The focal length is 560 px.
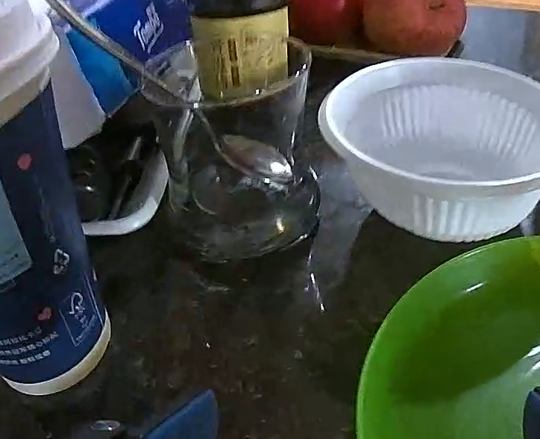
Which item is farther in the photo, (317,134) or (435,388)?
(317,134)

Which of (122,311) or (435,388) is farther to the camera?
(122,311)

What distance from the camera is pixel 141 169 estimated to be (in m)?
0.296

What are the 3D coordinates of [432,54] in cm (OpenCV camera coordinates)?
(12.1, -12.9, 40.1)

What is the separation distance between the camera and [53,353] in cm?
20.5

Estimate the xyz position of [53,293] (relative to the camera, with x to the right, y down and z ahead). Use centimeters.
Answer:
(-8.1, 2.5, 19.3)

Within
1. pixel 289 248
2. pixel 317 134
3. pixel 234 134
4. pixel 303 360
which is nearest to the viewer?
pixel 303 360

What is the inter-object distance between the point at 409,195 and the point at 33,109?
0.488ft

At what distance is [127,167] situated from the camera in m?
0.289

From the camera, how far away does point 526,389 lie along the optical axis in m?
0.192

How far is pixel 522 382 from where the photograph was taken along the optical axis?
194mm

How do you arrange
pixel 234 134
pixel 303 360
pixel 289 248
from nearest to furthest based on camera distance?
pixel 303 360 < pixel 234 134 < pixel 289 248

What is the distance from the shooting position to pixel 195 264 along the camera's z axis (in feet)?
0.890

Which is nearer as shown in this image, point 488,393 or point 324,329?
point 488,393

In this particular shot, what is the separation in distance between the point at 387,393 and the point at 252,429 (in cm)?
5.3

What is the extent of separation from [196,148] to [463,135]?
0.496 ft

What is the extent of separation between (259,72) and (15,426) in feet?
0.728

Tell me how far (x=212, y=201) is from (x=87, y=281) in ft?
0.243

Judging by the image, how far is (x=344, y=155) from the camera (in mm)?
234

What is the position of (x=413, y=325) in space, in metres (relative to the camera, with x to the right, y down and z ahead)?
(0.055, 0.041, 0.208)

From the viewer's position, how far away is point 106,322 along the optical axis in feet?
0.772

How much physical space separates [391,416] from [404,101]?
0.181 m

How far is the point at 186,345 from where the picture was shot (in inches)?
9.19
